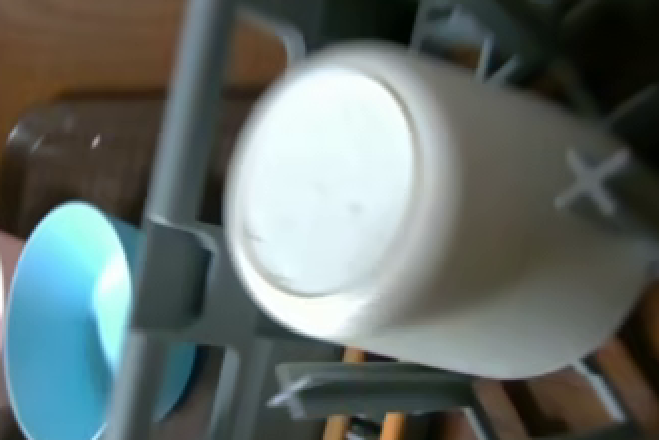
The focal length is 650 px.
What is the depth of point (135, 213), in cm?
35.3
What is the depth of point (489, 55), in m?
0.186
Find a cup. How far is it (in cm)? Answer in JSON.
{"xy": [410, 254], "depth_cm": 11.4}
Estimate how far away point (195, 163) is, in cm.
18.1
